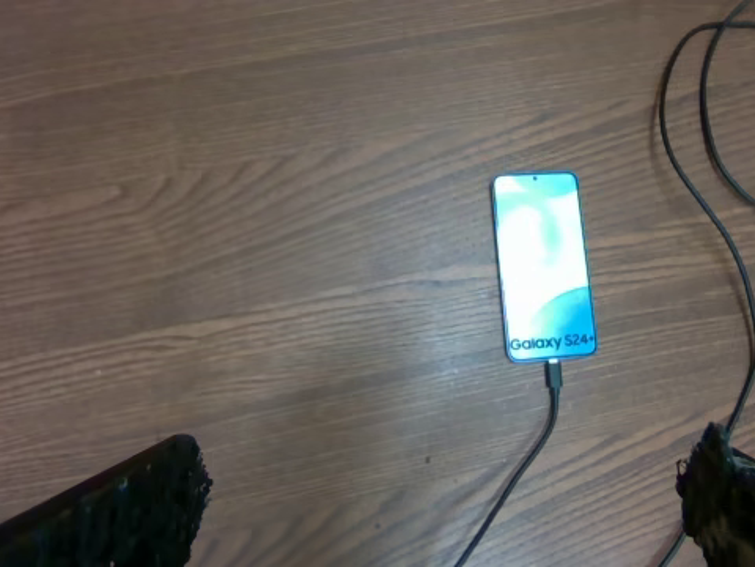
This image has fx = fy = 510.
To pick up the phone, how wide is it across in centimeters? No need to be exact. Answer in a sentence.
Measured across, the phone comes to 7cm.
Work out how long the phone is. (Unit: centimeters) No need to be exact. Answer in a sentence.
The overall length of the phone works out to 16cm.
